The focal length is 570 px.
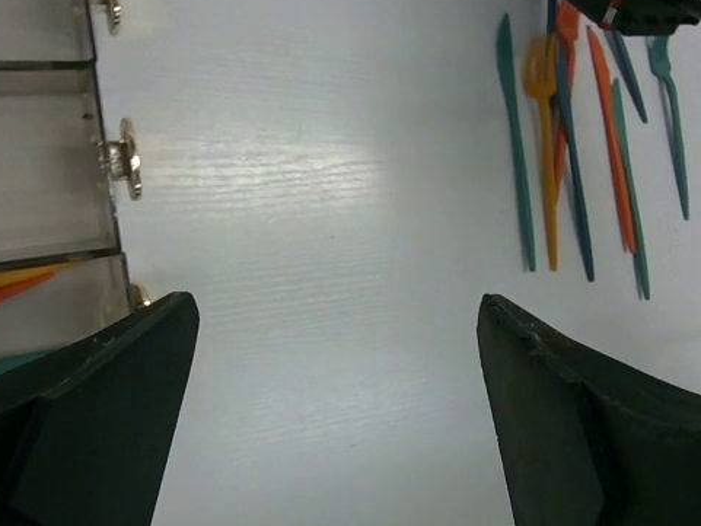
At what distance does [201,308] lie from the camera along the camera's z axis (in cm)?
32.6

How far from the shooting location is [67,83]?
282 mm

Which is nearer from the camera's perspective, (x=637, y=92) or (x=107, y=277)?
(x=107, y=277)

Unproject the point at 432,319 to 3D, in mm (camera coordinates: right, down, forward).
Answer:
(56, 39, 395)

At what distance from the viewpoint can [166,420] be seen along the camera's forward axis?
13.0 centimetres

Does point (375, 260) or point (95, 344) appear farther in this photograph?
point (375, 260)

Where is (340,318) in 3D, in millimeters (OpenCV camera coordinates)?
(-6, 35, 365)

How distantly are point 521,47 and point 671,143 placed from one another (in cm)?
18.4

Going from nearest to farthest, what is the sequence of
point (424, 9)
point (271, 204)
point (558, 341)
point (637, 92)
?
point (558, 341)
point (271, 204)
point (424, 9)
point (637, 92)

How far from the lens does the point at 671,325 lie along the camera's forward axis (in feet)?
1.67

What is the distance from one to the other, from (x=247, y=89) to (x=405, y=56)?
11.0 centimetres

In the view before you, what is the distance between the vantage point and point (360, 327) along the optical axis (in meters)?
0.37

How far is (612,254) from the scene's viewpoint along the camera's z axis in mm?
468

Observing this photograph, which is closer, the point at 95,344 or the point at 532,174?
the point at 95,344

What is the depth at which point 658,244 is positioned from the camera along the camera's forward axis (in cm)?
49.1

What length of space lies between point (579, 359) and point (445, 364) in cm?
31.4

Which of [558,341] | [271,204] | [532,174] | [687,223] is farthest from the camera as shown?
[687,223]

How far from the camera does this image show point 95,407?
3.76 inches

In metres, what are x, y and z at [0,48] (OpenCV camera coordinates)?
(-0.168, -0.103, 0.269)

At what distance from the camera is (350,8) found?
1.140 feet

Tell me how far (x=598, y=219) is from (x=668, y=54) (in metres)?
0.16

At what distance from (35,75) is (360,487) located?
0.31 meters

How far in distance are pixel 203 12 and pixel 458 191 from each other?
19.9 centimetres
